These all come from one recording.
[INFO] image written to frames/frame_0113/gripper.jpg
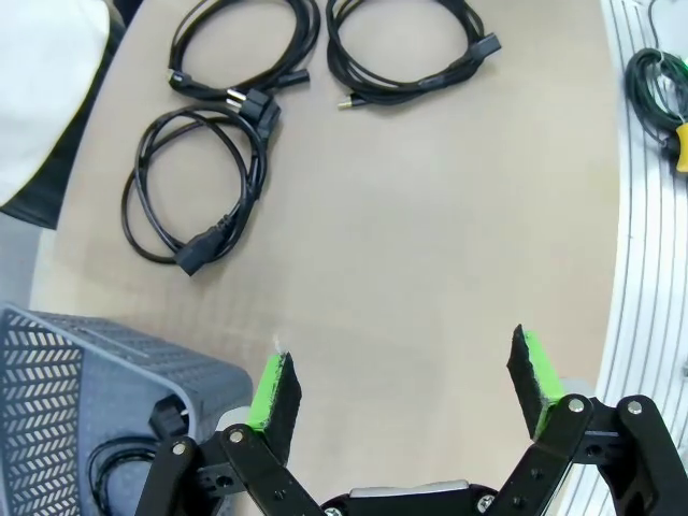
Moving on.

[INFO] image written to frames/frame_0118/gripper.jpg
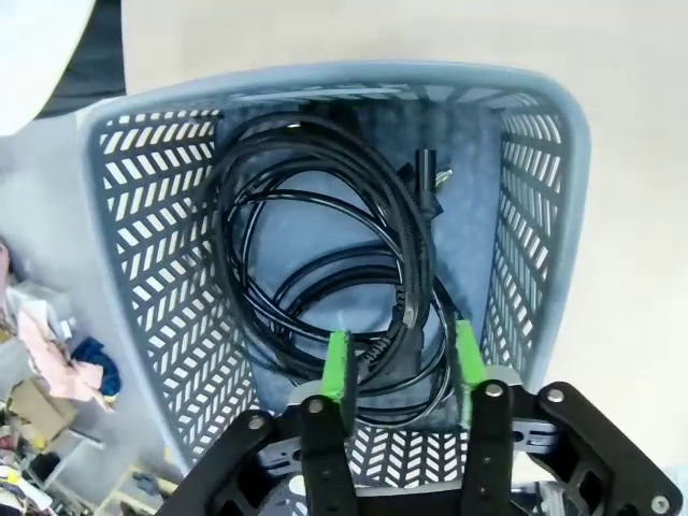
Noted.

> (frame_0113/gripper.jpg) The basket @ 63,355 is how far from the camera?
Approx. 32.0cm
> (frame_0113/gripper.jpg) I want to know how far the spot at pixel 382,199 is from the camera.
Approx. 33.3cm
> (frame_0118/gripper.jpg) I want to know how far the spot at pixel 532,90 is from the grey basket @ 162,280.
Approx. 22.4cm
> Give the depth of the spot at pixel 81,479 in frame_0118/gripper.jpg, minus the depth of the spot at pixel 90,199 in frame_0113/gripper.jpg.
259.6cm
